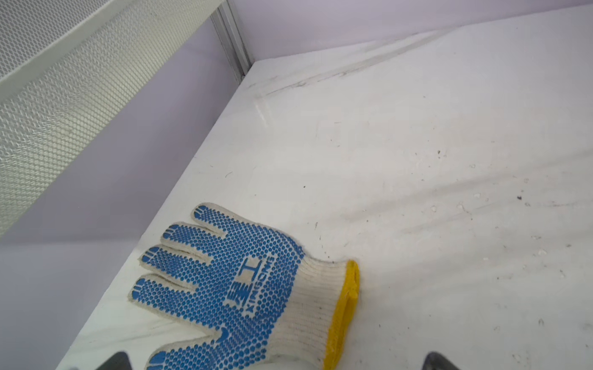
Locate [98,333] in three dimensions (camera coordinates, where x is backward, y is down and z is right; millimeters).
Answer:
(-248, 131, -186)

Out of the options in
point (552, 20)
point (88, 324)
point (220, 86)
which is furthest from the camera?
point (220, 86)

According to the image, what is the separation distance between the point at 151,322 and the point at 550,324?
0.288 m

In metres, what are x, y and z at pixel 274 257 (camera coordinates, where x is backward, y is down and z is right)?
(-0.244, 0.059, -0.020)

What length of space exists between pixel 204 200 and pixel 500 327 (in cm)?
28.4

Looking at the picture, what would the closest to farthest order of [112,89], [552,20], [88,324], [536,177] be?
[112,89] < [536,177] < [88,324] < [552,20]

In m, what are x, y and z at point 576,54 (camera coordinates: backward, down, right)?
(-0.306, -0.117, 0.272)

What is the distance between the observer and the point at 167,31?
0.235 meters

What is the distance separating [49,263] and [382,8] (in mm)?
515

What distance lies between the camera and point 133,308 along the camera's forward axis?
0.840ft

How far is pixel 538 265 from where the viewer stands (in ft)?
0.627

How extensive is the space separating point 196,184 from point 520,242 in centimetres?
31.7

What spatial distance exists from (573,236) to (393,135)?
0.158 meters

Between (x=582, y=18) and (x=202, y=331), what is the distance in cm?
48.3

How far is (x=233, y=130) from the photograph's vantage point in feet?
1.329

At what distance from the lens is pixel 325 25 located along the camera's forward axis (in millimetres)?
485

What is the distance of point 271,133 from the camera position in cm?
37.3

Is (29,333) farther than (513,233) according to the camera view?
Yes

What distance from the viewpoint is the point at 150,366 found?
210 millimetres

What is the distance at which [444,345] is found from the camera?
17.5 cm

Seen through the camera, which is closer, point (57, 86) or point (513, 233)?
point (57, 86)

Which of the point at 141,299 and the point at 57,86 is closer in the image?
the point at 57,86

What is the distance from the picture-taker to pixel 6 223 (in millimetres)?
147
